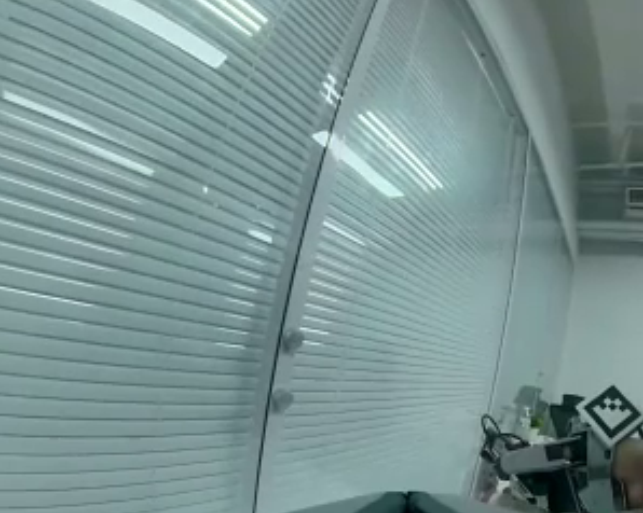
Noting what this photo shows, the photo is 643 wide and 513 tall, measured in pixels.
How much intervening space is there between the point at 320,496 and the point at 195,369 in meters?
0.422

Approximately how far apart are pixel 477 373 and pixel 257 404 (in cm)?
104.7

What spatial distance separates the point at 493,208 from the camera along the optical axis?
1.293m

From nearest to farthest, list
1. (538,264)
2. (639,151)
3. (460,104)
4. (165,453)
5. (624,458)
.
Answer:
(624,458) < (165,453) < (460,104) < (538,264) < (639,151)

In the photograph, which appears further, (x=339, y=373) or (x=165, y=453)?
(x=339, y=373)

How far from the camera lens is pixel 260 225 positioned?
57.3 centimetres

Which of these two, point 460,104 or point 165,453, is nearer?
point 165,453

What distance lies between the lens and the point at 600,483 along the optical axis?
0.210m

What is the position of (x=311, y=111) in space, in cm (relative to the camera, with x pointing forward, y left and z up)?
(64.5, 2.6, 28.3)

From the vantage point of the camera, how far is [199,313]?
0.496 metres

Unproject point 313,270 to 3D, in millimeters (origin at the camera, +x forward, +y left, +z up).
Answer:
(644, 15, -26)

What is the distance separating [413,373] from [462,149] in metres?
0.798

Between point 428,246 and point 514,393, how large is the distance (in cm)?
134.8

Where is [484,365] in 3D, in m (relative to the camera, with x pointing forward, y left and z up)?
(1.255, -0.714, -0.469)

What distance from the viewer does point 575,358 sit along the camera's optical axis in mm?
2704

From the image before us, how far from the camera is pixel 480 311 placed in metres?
1.206

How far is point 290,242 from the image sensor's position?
60.9 cm

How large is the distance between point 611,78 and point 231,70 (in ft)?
10.369

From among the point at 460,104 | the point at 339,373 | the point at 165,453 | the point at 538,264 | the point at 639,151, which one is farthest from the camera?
the point at 639,151

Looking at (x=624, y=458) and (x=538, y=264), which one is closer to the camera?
(x=624, y=458)

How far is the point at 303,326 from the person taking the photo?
622mm

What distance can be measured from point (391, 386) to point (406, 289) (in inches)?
10.60

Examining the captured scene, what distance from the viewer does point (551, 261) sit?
7.053ft
